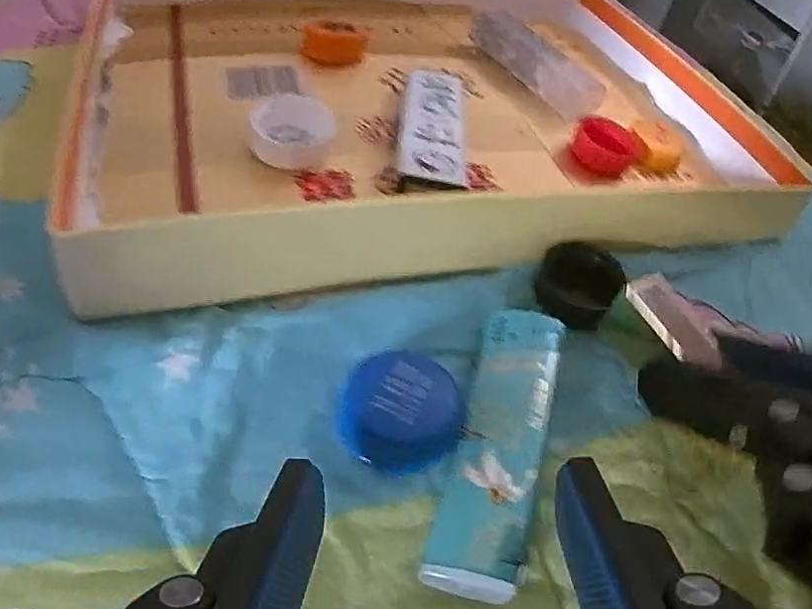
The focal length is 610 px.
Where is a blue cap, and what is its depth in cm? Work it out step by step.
Position in the image: (399, 407)
Endpoints: (338, 412), (466, 412)
Span in pixels = 466 - 338 = 128 px
Real span ≈ 3.1 cm
Distance = focal length · real span / span in pixels = 610 · 3.1 / 128 = 14.8 cm
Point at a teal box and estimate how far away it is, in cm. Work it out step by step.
Position in the image: (501, 427)
Endpoints: (459, 443), (541, 466)
Span in pixels = √((541 - 459)² + (466 - 443)²) = 85 px
Real span ≈ 2.1 cm
Distance = focal length · real span / span in pixels = 610 · 2.1 / 85 = 15.1 cm
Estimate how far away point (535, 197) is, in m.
0.17
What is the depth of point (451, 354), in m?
0.17
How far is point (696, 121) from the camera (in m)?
0.30
